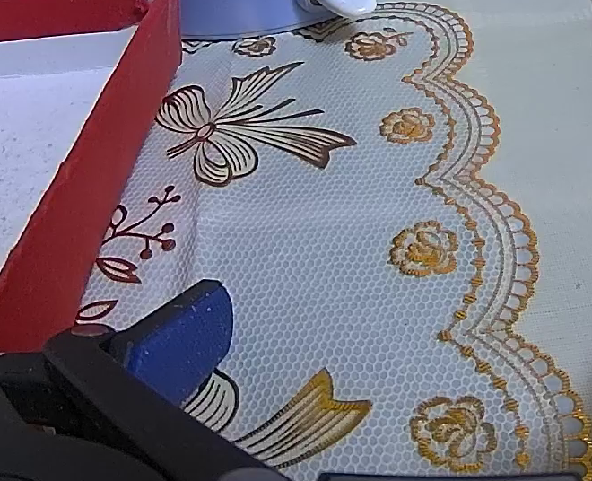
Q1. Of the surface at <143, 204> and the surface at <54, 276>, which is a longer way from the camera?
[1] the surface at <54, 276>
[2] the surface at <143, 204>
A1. 2

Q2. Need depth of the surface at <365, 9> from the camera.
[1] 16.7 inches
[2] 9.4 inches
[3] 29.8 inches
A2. 2

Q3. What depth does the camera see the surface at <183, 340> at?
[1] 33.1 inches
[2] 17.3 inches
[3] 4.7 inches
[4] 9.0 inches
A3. 3

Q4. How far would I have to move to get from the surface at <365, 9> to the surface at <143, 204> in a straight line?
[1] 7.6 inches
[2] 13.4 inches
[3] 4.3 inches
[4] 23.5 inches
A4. 3

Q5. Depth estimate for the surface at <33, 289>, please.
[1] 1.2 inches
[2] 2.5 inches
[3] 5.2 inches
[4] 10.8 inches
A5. 3

